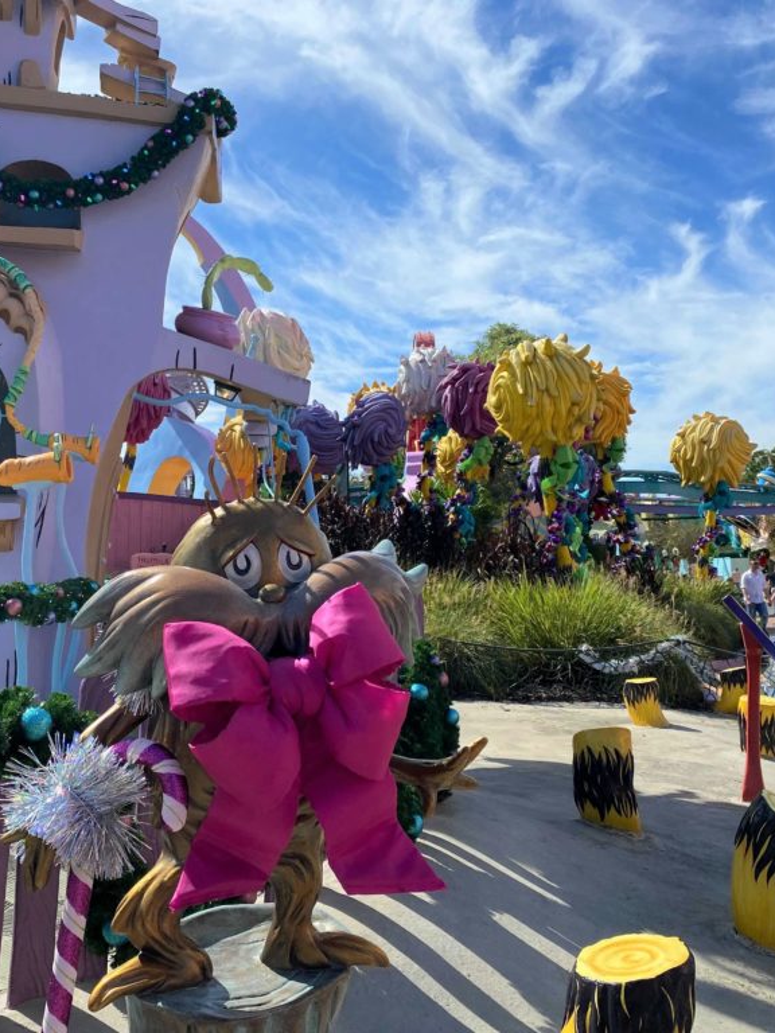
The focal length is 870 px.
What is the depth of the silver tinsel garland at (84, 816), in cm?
183.0
